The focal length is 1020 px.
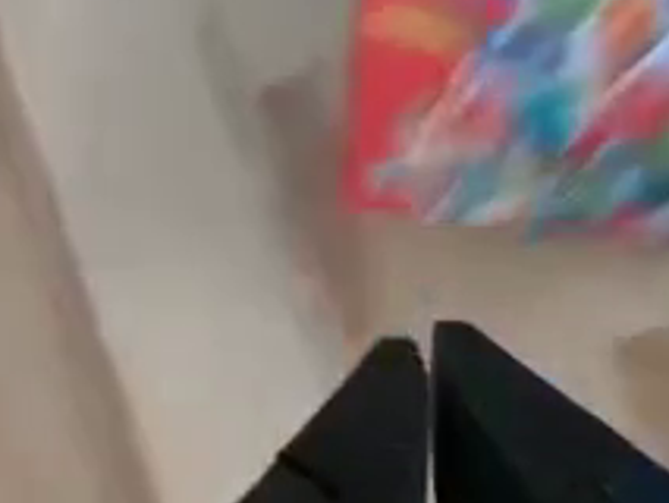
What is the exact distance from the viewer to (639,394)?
0.585 ft

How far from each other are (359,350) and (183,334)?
3.4 centimetres

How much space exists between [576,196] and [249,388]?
0.082 meters

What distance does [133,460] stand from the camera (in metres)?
0.201

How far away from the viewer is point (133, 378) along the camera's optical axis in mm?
199

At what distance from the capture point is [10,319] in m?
0.204

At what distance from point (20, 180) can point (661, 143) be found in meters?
0.125

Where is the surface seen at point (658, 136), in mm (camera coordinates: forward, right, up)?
(133, 42, 15)

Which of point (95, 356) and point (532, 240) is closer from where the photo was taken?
point (532, 240)

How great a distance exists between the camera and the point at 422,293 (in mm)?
185

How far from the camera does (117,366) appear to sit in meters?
0.200

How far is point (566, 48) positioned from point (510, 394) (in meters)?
0.064

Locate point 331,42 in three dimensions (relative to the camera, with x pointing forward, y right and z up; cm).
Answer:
(18.5, -0.1, 3.8)

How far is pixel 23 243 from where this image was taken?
0.664 ft

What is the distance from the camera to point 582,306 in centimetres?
17.9

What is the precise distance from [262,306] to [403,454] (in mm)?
119

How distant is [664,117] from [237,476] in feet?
0.352

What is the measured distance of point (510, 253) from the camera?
18.1 cm

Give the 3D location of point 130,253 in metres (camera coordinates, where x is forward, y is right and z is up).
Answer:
(0.197, -0.039, 0.000)
